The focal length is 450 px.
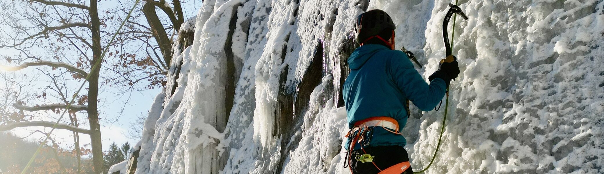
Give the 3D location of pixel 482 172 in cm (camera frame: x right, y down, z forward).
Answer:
(94, 45, 233)

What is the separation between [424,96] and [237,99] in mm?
4001

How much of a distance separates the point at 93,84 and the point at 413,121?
13.2m

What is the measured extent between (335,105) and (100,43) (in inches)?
499

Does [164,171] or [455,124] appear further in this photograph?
[164,171]

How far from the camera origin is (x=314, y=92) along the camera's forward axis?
4277 mm

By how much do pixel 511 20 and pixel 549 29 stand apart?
0.23m

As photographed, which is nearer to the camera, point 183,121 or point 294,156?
point 294,156

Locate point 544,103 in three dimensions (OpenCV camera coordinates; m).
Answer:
(1.19, 0.08, 2.20)

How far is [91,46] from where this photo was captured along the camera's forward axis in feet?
47.2

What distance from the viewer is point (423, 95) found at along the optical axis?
87.1 inches

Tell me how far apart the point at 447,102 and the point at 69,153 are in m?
23.0

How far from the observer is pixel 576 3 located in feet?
7.22

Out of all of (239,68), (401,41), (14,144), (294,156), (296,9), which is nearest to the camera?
(401,41)

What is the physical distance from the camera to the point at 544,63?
226 centimetres

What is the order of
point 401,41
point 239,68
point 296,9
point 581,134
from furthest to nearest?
point 239,68
point 296,9
point 401,41
point 581,134

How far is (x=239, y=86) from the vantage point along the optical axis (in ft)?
19.6

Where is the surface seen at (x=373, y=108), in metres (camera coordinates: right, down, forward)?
(0.37, 0.11, 2.29)

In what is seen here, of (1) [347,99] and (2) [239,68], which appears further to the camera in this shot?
(2) [239,68]

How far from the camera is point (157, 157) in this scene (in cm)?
706

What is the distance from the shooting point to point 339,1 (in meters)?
4.29

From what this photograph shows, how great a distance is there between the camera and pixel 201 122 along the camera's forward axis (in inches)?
237

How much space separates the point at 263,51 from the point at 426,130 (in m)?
3.18
